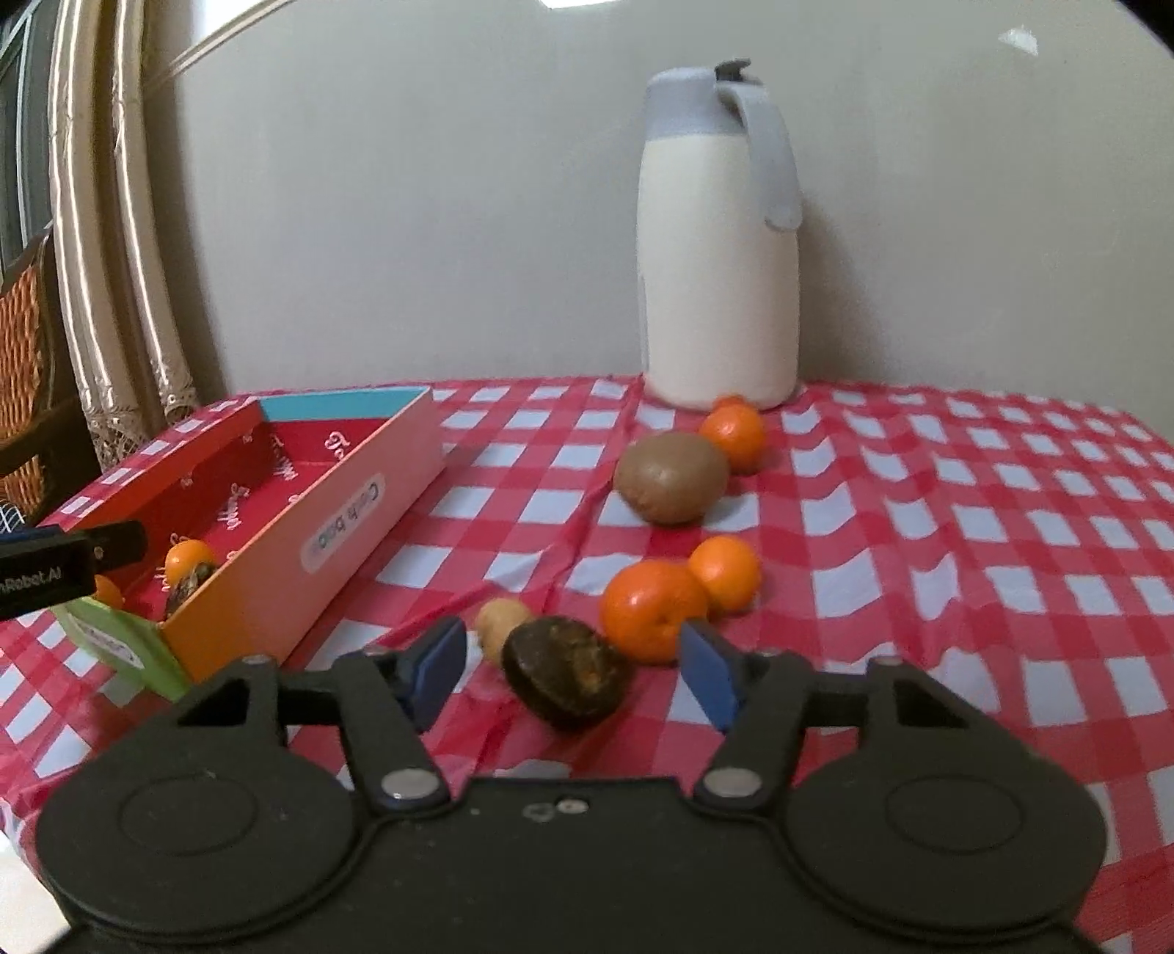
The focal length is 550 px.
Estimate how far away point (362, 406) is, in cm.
37.1
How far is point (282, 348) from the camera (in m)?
0.65
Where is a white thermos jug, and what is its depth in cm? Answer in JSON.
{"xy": [720, 243], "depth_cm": 34.0}
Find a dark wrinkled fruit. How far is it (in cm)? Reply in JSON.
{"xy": [569, 679], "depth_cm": 16.7}
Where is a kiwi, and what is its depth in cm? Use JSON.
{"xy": [672, 478], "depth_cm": 26.5}
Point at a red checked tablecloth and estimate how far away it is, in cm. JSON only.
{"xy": [954, 551], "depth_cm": 22.1}
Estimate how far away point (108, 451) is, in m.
0.61
